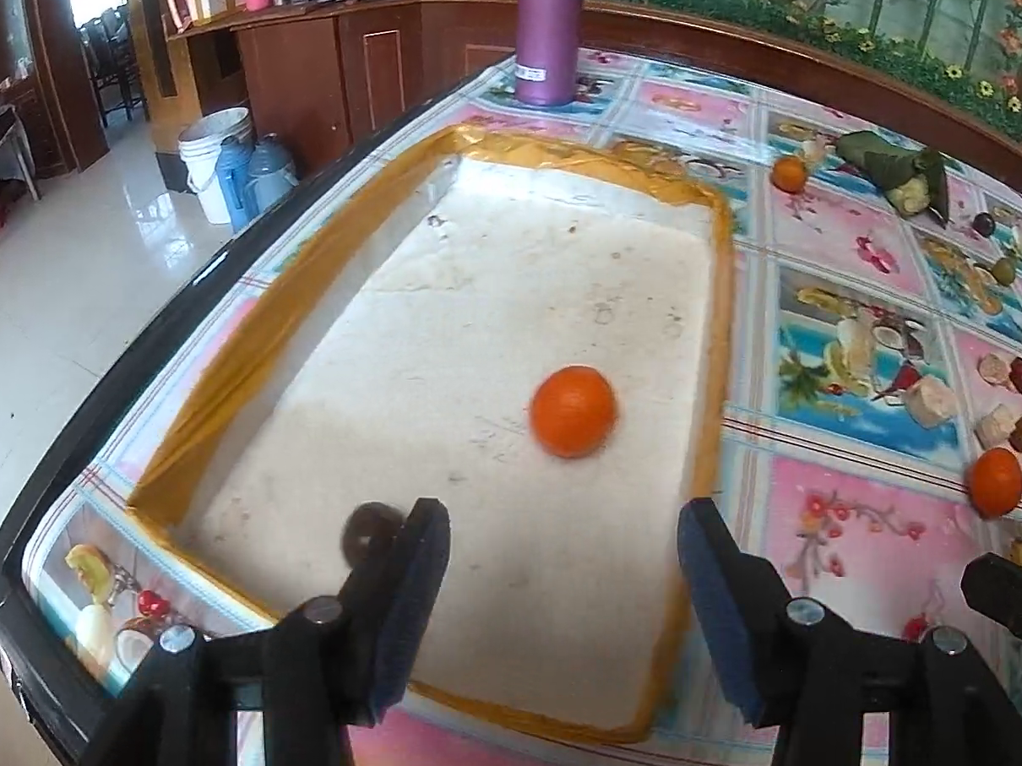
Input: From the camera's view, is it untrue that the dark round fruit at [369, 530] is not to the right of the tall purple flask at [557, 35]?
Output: no
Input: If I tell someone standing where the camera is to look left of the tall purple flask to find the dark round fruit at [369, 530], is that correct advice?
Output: yes
